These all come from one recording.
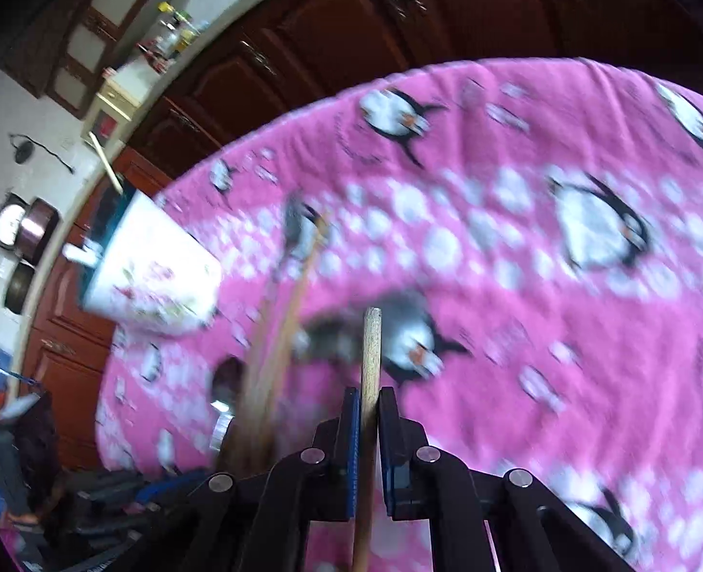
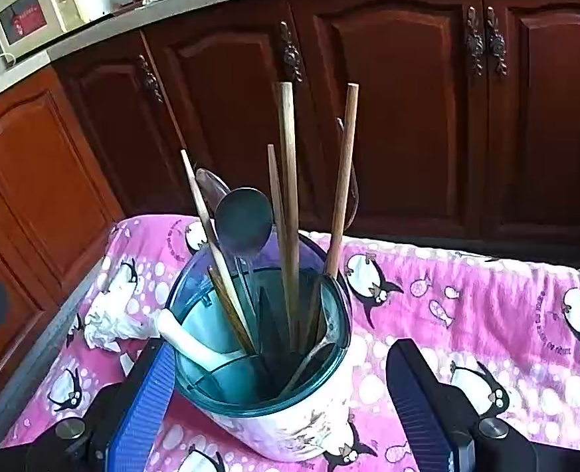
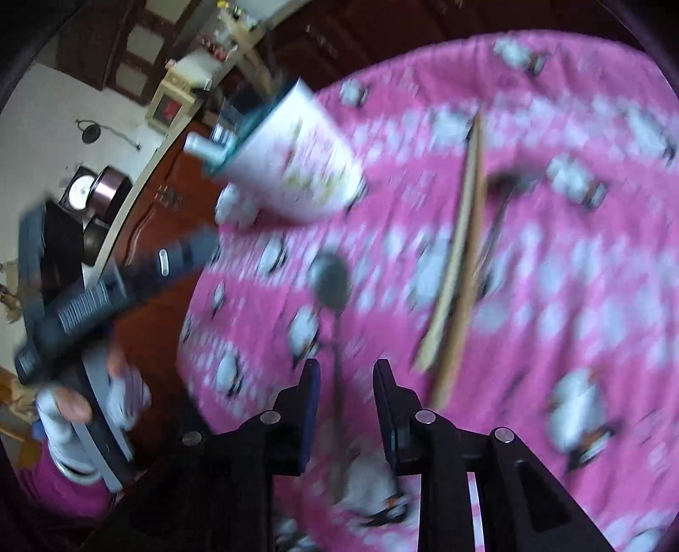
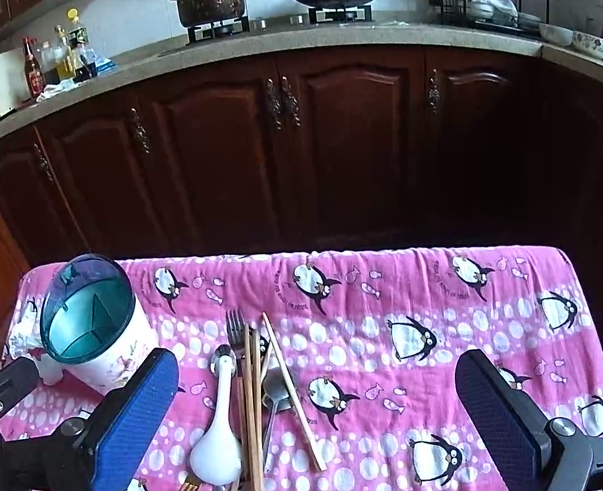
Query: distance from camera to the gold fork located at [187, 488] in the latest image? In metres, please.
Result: 0.26
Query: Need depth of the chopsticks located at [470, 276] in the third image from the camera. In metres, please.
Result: 0.13
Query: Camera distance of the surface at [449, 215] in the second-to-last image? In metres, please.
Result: 0.16
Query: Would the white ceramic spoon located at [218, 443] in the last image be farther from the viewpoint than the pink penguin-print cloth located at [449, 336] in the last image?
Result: no
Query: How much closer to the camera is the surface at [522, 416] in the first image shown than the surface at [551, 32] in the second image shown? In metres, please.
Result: 0.52
